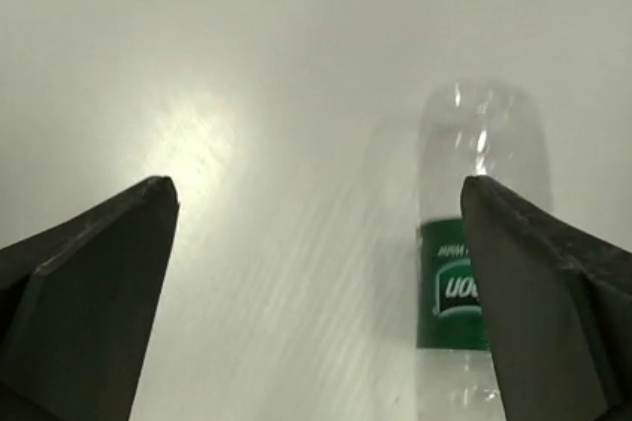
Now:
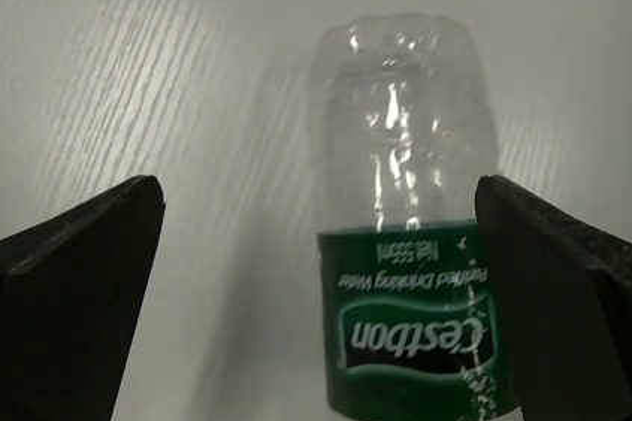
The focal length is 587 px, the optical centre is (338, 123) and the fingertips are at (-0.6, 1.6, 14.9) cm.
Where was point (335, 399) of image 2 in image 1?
[428, 339]
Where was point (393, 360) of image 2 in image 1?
[476, 303]
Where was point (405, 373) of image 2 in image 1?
[480, 314]
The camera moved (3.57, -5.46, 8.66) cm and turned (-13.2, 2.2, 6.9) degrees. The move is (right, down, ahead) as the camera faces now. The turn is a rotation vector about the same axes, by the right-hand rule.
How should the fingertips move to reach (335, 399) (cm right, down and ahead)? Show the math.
Match in image 1: (428, 339)
Lens distortion: small
Corrected for the turn = (428, 339) rotated by (13.2, -2.2, -6.9) degrees = (417, 185)
Disparity in y = 185 - 399 = -214 px
Pixels from centre = 185 - 123 = 62 px
Depth = (focal length · move down - pixels from centre · move ahead) / disparity = (587 · (-5.46) - 62 · 8.66) / (-214) = (-3205.02 - 536.92) / (-214) = -3741.94 / (-214) = 17.5 cm
Right of the camera = (x - centre x) · depth / focal length = (335 - 338) · 17.5 / 587 = -0.1 cm
Down from the camera = (y - centre y) · depth / focal length = (399 - 123) · 17.5 / 587 = 8.2 cm
From the fingertips = (right, down, depth) - fingertips = (-0.1, 8.2, 17.5) - (-0.6, 1.6, 14.9) = (0.5, 6.6, 2.6) cm
Would closing now pinch that exact spot? no
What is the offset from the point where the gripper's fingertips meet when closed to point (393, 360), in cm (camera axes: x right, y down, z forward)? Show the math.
Match in image 1: (476, 303)
Lens distortion: small
Corrected for the turn = (476, 303) rotated by (13.2, -2.2, -6.9) degrees = (459, 146)
Disparity in y = 146 - 360 = -214 px
Pixels from centre = 146 - 123 = 23 px
Depth = (focal length · move down - pixels from centre · move ahead) / disparity = (587 · (-5.46) - 23 · 8.66) / (-214) = (-3205.02 - 199.18) / (-214) = -3404.2 / (-214) = 15.9 cm
Right of the camera = (x - centre x) · depth / focal length = (393 - 338) · 15.9 / 587 = 1.5 cm
Down from the camera = (y - centre y) · depth / focal length = (360 - 123) · 15.9 / 587 = 6.4 cm
From the fingertips = (right, down, depth) - fingertips = (1.5, 6.4, 15.9) - (-0.6, 1.6, 14.9) = (2.1, 4.8, 1.0) cm
Would closing now pinch that exact spot? no
